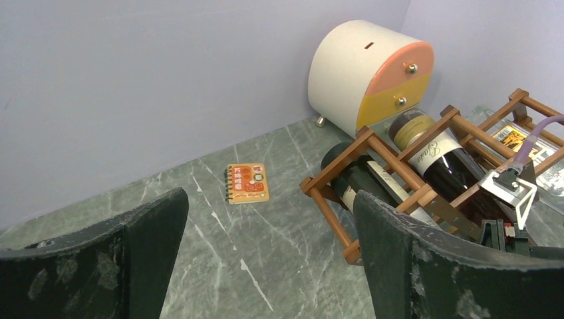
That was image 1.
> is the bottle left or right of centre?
right
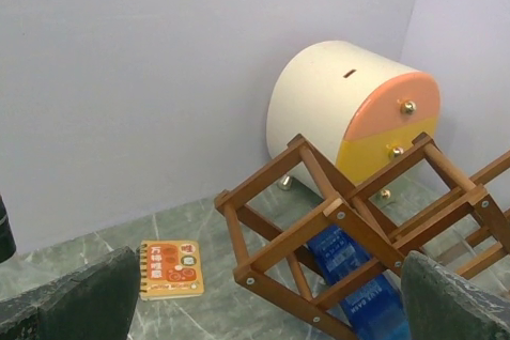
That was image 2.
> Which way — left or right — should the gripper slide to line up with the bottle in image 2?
left
